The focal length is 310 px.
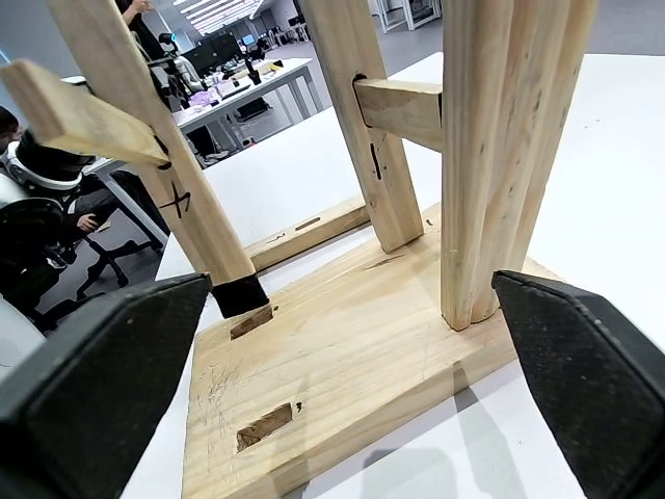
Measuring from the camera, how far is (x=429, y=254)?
9.40 inches

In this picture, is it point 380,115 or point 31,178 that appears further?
point 31,178

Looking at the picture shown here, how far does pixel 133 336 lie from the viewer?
2.53 inches

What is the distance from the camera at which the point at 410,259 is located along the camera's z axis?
242mm

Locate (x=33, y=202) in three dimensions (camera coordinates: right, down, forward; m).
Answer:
(-0.323, -0.065, 0.325)

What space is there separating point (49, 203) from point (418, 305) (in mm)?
396

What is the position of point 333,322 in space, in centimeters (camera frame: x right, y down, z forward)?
(-0.8, 4.1, 22.2)

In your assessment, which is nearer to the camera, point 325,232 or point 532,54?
point 532,54

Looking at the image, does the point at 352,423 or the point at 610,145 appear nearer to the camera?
the point at 352,423

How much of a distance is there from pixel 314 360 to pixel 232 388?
0.191ft

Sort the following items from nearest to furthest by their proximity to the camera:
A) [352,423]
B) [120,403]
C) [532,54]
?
[120,403], [532,54], [352,423]

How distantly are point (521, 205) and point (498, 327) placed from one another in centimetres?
7.6

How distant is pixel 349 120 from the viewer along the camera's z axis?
0.678ft

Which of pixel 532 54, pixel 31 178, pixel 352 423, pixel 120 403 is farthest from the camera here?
pixel 31 178

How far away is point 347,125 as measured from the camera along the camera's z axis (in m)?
0.21

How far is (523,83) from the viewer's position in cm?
9.1

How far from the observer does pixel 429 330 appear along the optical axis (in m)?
0.19

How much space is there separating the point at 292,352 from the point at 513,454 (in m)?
0.14

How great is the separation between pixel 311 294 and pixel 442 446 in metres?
0.14

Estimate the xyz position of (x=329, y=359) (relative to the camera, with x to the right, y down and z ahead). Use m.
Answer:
(-0.009, 0.060, 0.198)

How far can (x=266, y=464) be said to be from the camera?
16.2cm

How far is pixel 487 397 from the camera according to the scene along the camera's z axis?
0.17 metres

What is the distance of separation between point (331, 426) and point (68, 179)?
382mm
